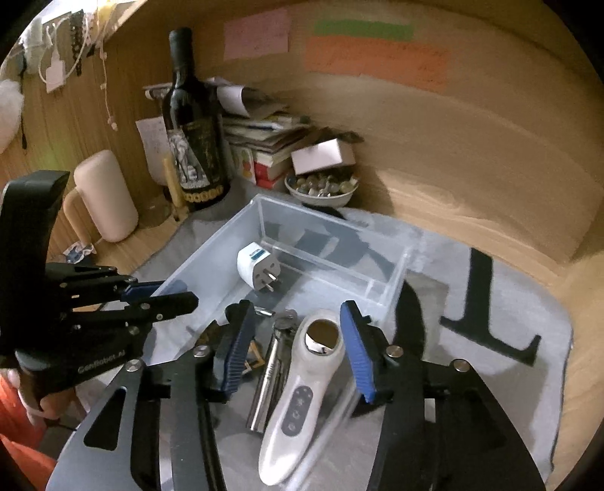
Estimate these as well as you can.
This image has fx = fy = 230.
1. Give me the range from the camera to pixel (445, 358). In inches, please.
7 in.
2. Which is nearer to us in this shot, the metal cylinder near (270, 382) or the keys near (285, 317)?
The metal cylinder.
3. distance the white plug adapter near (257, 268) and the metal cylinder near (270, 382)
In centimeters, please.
11 cm.
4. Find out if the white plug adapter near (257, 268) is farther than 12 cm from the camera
Yes.
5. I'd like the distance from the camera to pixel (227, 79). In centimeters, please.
35 cm.
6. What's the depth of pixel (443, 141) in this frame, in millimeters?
245 mm.
